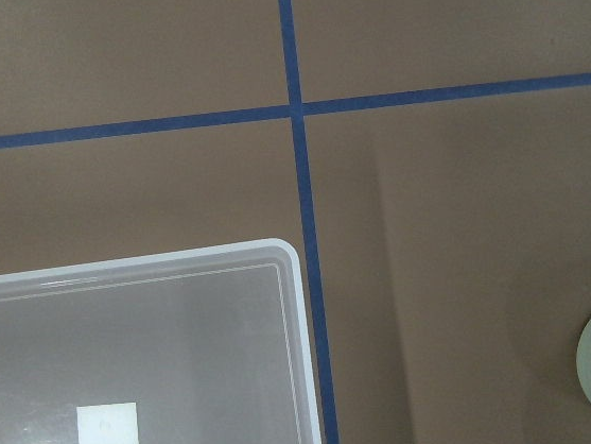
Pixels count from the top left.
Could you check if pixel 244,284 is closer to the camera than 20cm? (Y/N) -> N
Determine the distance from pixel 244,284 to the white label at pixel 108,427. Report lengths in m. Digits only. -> 0.148
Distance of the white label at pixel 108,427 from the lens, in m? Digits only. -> 0.369
